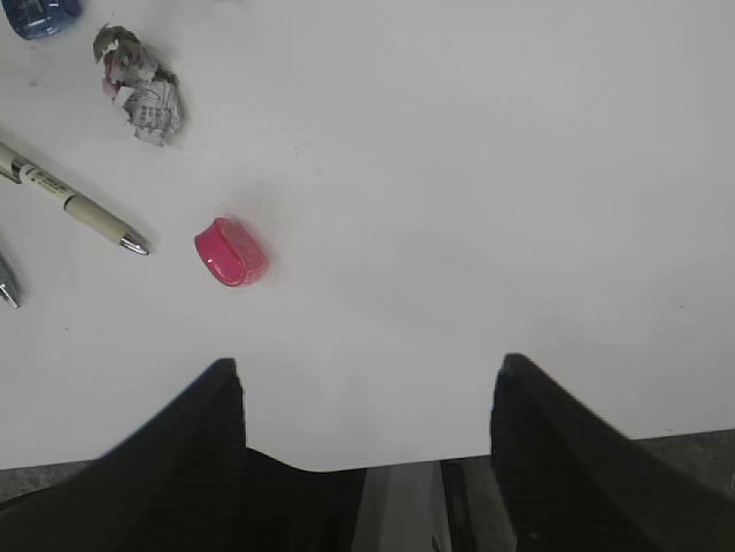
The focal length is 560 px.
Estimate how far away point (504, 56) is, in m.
0.302
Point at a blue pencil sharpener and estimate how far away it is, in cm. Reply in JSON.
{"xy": [35, 17], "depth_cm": 31.6}
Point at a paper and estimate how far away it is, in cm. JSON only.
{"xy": [141, 89], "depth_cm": 31.7}
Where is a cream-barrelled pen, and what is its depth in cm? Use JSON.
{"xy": [16, 167], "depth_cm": 33.5}
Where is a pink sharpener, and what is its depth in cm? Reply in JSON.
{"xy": [227, 250], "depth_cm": 29.8}
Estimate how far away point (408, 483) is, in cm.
84.4
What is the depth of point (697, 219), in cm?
30.1
